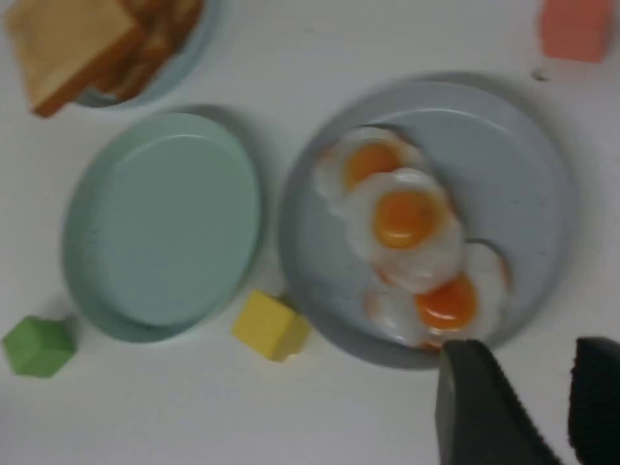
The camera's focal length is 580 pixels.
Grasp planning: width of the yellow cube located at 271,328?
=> My estimate is 46 millimeters.
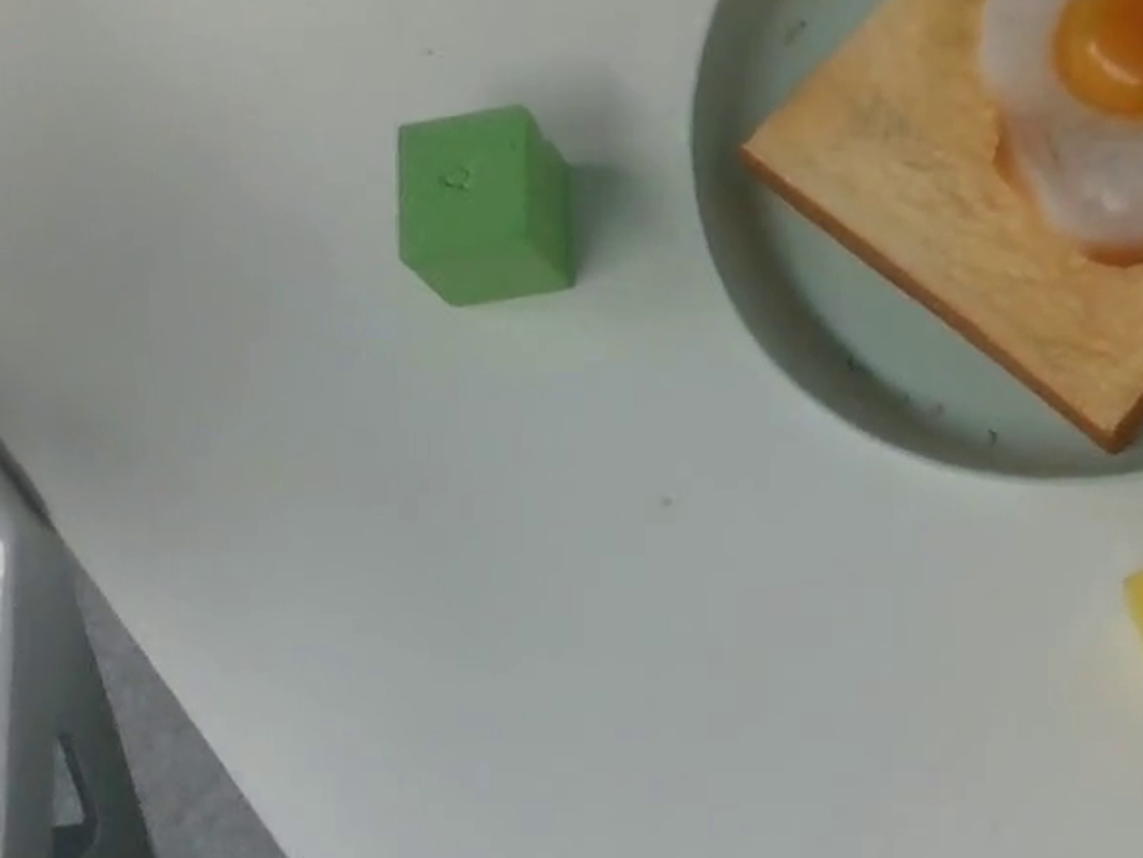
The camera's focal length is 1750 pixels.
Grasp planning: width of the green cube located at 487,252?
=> My estimate is 44 millimeters.
